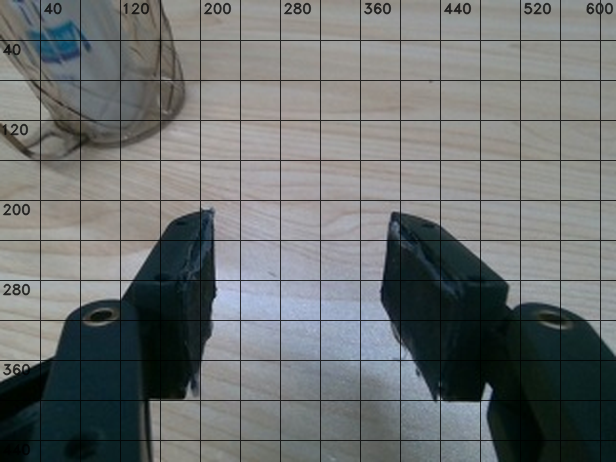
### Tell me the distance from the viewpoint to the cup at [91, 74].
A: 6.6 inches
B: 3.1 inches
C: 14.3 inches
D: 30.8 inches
A

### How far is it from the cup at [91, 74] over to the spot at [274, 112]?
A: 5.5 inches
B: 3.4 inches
B

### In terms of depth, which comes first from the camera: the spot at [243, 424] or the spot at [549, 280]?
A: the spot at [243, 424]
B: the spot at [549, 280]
A

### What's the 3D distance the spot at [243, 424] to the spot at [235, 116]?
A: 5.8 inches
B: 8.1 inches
A

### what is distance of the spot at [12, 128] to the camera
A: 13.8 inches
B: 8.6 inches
B

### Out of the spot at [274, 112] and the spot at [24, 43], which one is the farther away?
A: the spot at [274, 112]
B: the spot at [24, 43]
A

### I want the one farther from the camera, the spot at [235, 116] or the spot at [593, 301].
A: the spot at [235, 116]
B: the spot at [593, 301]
A

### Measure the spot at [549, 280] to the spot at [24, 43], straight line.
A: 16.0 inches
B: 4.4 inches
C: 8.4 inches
C

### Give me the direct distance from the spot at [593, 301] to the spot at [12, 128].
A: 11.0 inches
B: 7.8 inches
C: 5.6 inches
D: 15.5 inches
A

